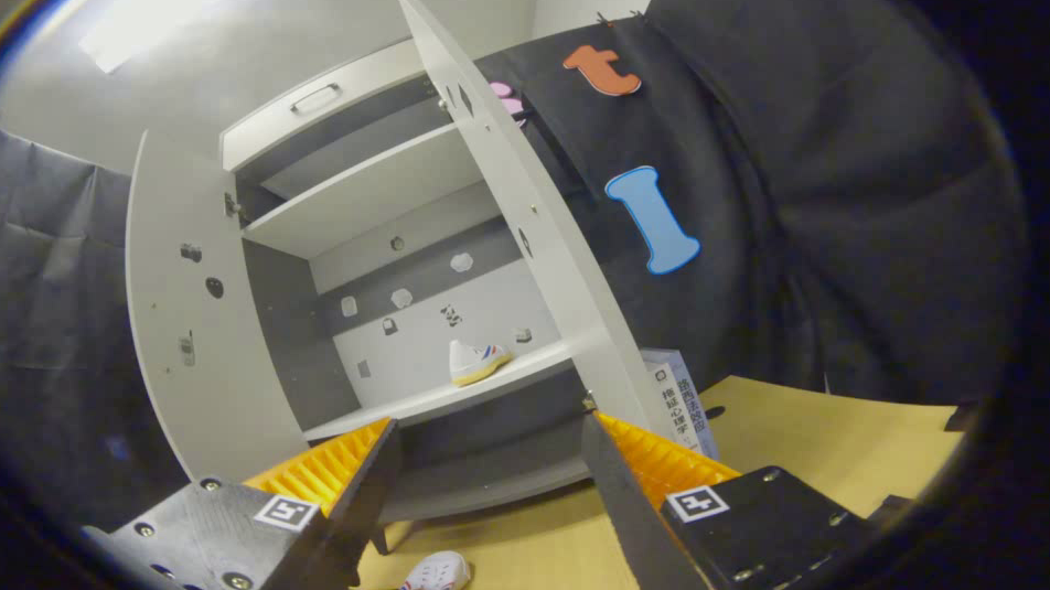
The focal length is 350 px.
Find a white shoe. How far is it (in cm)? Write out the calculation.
Pixel: (477, 363)
Opposite edges: (450, 362), (504, 362)
Apparent size = 504 - 450 = 54 px
True size ≈ 8.6 cm
Distance = focal length * true size / apparent size = 350 * 8.6 / 54 = 55.7 cm
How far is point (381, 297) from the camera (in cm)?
81.9
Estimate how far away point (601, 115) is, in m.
0.90
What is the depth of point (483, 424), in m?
0.72
